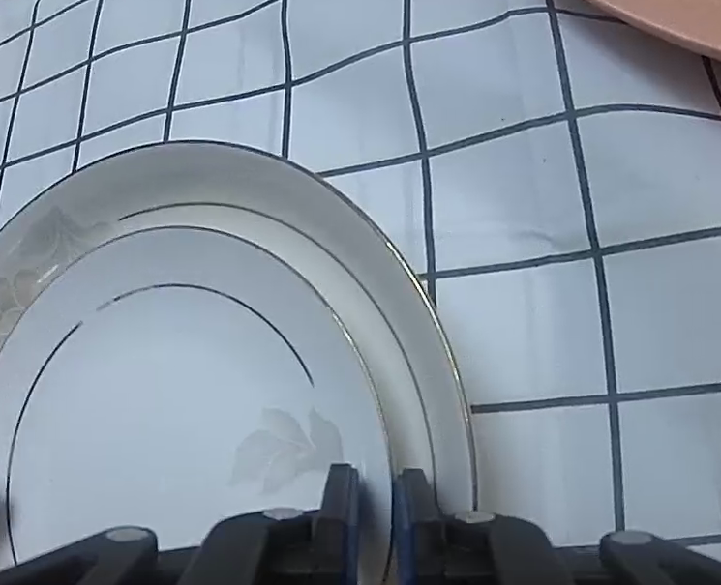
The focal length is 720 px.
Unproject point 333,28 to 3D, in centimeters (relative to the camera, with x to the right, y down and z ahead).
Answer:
(-1.0, -9.1, 23.6)

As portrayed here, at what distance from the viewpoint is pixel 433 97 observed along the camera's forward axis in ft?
0.692

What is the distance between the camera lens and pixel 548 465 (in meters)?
0.172

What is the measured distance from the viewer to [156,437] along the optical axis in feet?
0.604

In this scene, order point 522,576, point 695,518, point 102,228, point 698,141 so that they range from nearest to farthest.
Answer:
1. point 522,576
2. point 695,518
3. point 698,141
4. point 102,228

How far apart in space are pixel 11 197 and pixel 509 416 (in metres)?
0.221

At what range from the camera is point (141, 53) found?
0.271 m

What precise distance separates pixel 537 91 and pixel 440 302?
6.6cm

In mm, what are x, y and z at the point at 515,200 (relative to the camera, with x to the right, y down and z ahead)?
(42, -25, 194)

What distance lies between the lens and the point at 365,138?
0.220 m

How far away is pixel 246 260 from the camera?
0.585 feet

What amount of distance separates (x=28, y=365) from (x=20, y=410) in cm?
1.4

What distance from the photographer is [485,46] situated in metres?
0.206

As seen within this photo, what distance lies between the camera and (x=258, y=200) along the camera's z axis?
0.580ft

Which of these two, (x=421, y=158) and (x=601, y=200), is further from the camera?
(x=421, y=158)

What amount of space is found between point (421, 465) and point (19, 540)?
0.427ft

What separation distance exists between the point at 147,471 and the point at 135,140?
5.16 inches

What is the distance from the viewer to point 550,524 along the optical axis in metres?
0.168

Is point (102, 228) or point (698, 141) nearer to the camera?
point (698, 141)

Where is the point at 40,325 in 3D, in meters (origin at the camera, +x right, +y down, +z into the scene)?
(-0.097, 0.009, 0.204)

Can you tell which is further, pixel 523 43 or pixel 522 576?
pixel 523 43

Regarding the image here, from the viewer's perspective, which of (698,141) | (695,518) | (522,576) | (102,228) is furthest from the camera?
(102,228)
